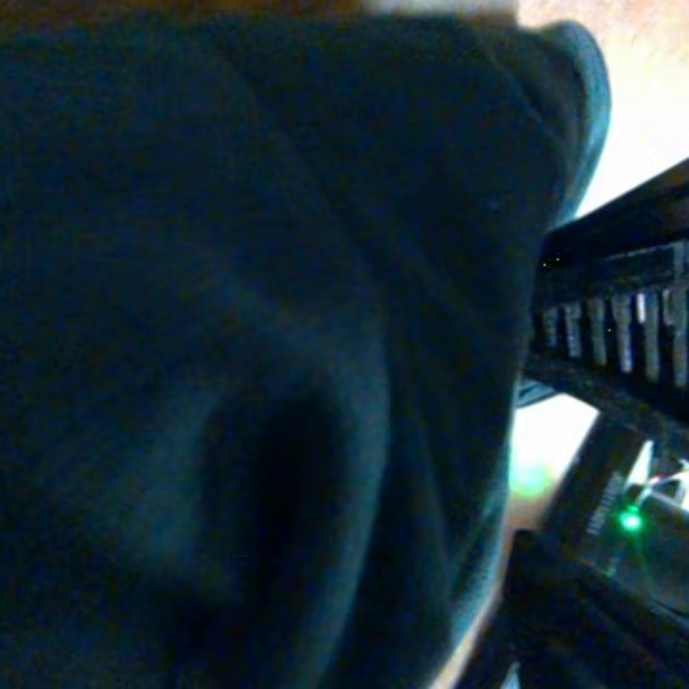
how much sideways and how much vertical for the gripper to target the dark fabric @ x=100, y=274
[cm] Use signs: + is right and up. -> (-1.7, 5.0)
